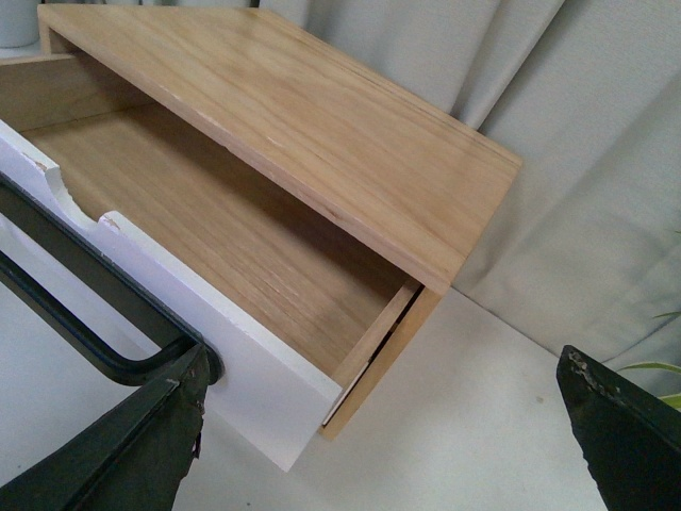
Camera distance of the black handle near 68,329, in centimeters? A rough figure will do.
approx. 19 cm
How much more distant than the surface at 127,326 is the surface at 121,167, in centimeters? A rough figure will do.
approx. 11 cm
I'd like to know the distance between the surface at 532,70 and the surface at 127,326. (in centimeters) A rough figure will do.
approx. 42 cm
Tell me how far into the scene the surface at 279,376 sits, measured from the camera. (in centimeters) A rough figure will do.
approx. 18 cm
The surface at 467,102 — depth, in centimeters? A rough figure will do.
approx. 45 cm
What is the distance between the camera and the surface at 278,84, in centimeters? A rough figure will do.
approx. 35 cm
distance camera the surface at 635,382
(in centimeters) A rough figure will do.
approx. 51 cm
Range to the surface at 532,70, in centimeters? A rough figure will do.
approx. 41 cm
